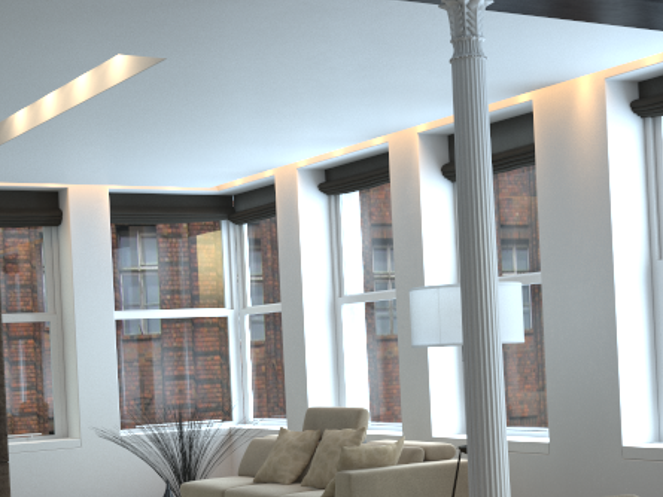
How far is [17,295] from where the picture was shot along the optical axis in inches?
483

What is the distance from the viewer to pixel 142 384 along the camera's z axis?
12784 millimetres

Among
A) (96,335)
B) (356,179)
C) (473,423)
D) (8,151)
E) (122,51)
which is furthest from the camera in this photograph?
(96,335)

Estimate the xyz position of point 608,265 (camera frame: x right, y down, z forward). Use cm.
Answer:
(176, 11, 841)

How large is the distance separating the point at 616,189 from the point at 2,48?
3.88 meters

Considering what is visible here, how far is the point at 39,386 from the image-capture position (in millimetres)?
12252

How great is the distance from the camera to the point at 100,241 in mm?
12360

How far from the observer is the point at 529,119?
952 cm

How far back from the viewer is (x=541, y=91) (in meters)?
8.98

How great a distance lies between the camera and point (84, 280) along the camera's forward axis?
12237 mm

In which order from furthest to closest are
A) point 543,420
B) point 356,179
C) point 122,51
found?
point 356,179
point 543,420
point 122,51

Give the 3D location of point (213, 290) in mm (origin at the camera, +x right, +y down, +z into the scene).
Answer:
(-1188, 431, 13331)

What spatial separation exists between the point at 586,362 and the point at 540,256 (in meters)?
1.20

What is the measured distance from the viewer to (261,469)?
9.98m

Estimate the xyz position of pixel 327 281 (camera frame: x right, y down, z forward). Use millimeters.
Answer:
(-40, 302, 11816)

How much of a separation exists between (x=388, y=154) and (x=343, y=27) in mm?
4275

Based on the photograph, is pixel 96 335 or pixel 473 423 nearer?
pixel 473 423

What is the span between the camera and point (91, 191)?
12367 mm

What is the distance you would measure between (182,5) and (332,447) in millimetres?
4067

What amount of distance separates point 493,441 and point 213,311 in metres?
7.83

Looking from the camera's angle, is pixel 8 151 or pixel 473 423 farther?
pixel 8 151

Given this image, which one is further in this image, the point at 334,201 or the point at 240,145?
the point at 334,201

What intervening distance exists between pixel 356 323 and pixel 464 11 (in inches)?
235
